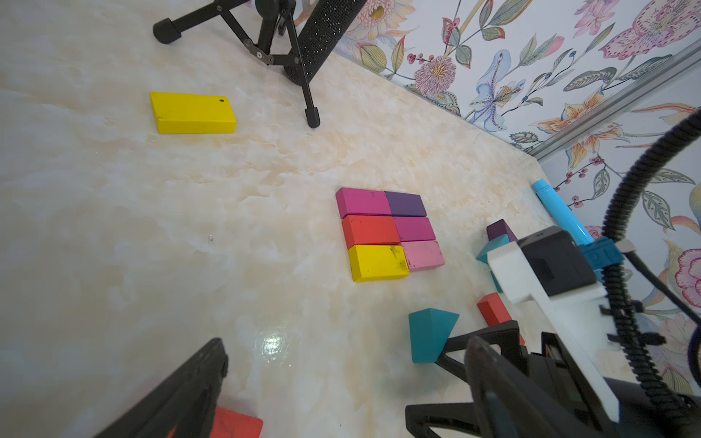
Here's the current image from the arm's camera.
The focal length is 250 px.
Tell me the distance from the viewpoint to the flat rectangle seen at <387, 233>. Reply in plain English.
It's about 0.261 metres away.
relative position of the red brick seen at <234, 422> wrt fingertips in gripper coords
Reply in plain English.
0.062 metres left, 0.071 metres down and 0.010 metres forward in the hand's frame.
does the gripper's pointing line pass within 0.047 metres of the teal triangle seen at <430, 333>
no
how far left or right do the fingers have to go to be in line with the flat rectangle seen at <387, 233>
Reply in plain English.
It comes to 0.043 metres right.
How deep is the teal triangle seen at <430, 333> relative to the fingertips, in the gripper's pointing direction? Reply in plain English.
Estimated 0.083 metres.
